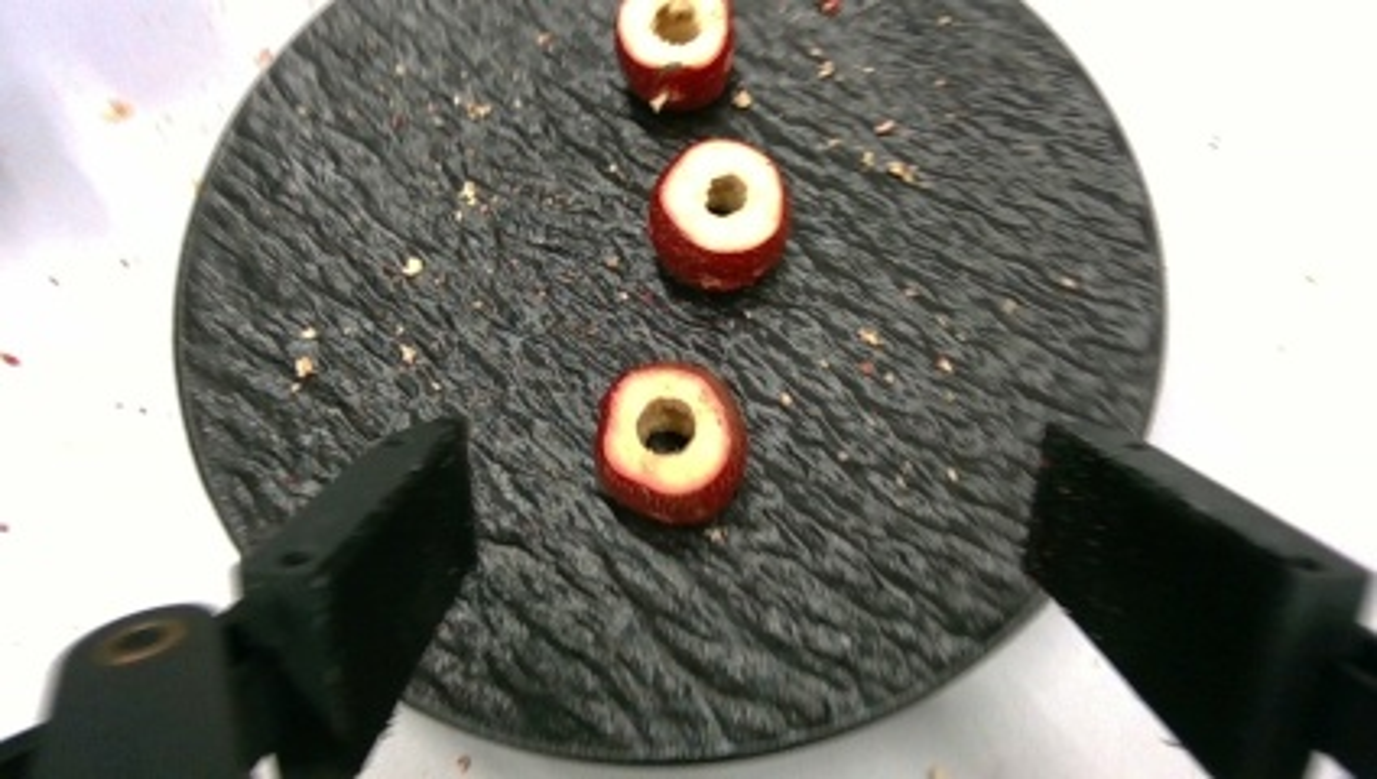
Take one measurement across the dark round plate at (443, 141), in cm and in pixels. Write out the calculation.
Actual span ≈ 19.6 cm
Edge pixels: (180, 379), (1154, 379)
Span in pixels = 1154 − 180 = 974 px
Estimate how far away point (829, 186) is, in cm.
16.8
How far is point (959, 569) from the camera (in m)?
0.130
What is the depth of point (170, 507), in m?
0.158
